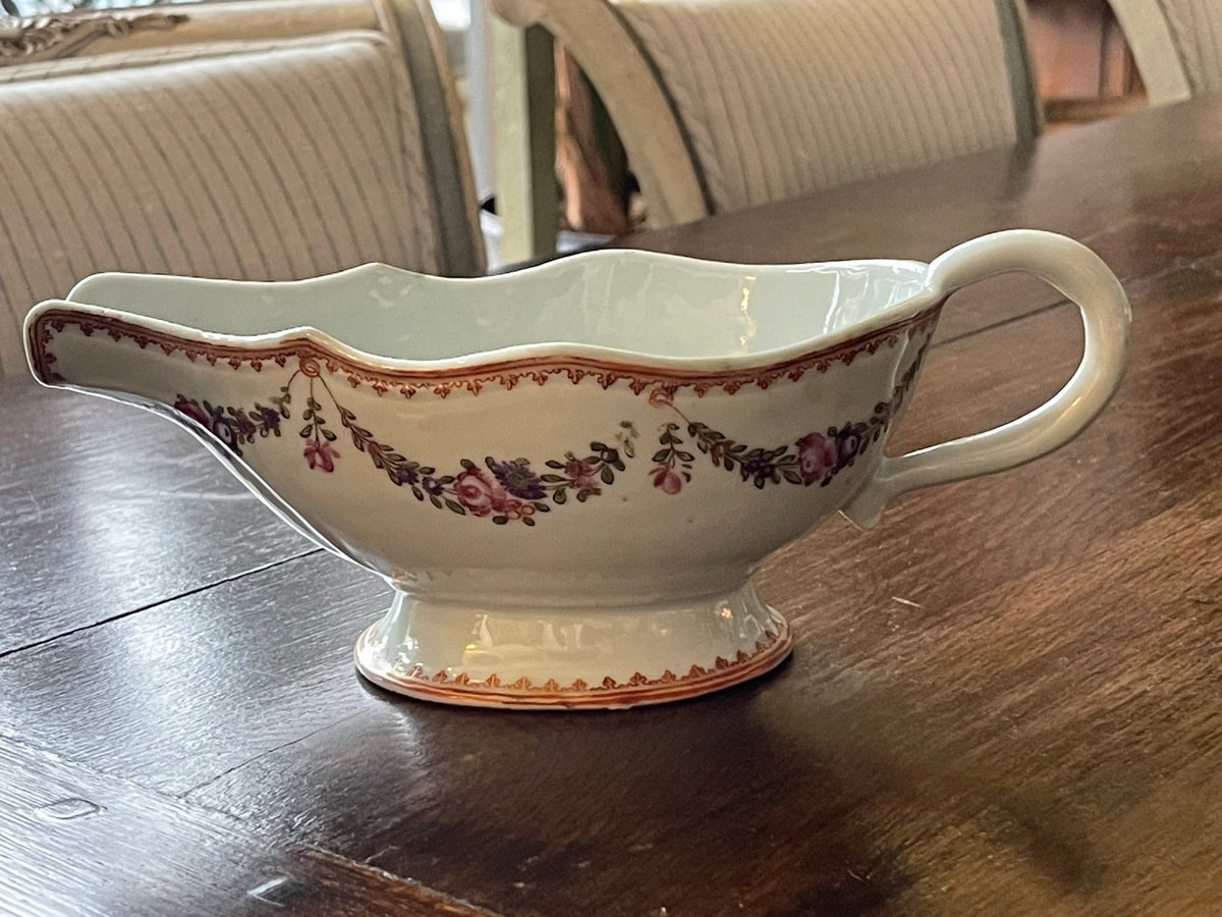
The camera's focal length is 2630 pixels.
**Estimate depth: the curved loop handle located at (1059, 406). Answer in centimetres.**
52.3 centimetres

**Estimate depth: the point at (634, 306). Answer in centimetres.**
58.8 centimetres

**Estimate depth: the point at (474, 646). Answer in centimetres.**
51.7 centimetres

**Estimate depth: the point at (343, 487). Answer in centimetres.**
50.4 centimetres

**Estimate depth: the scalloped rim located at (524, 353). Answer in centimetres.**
48.0 centimetres

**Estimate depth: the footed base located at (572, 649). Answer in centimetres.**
51.2 centimetres

